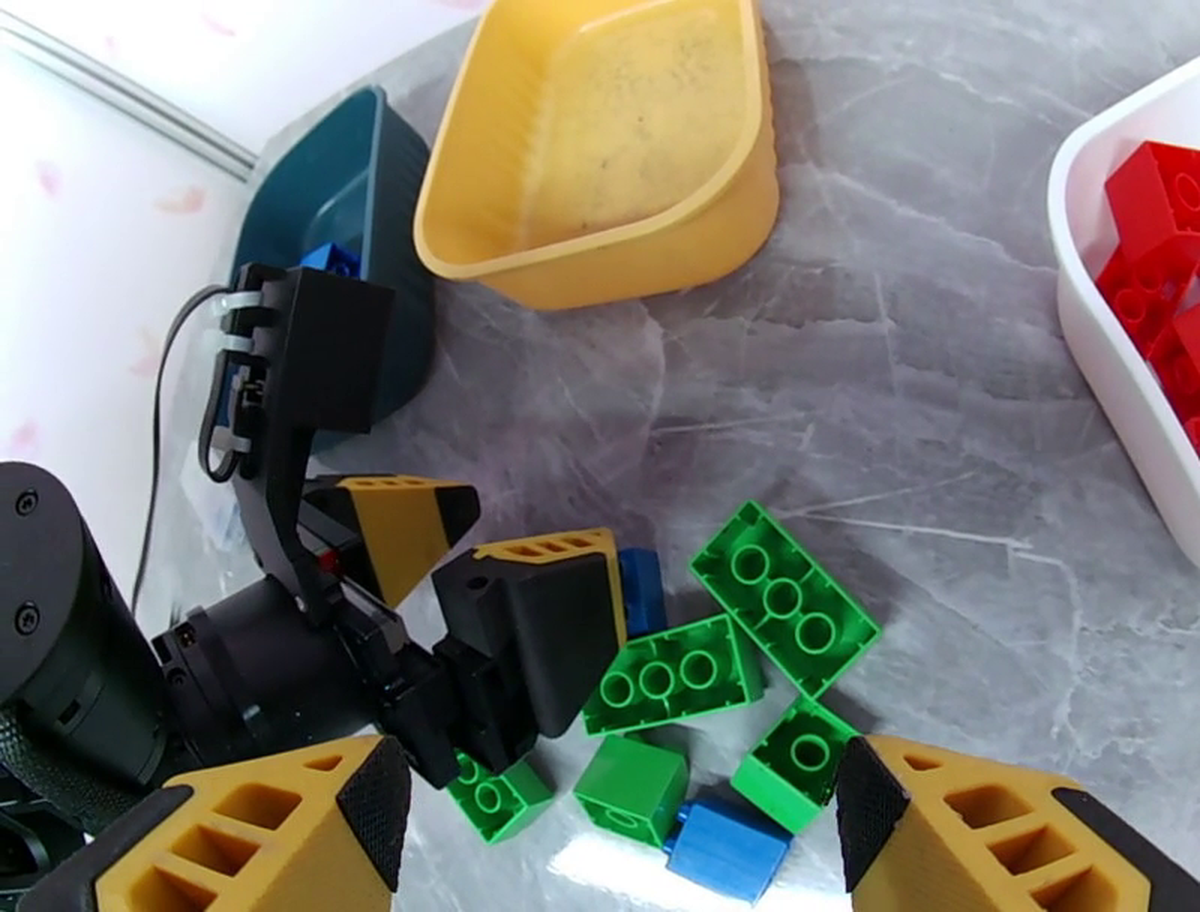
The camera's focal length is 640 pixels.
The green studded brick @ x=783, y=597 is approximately 3 centimeters in width.
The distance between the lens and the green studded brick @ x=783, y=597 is 20 centimeters.
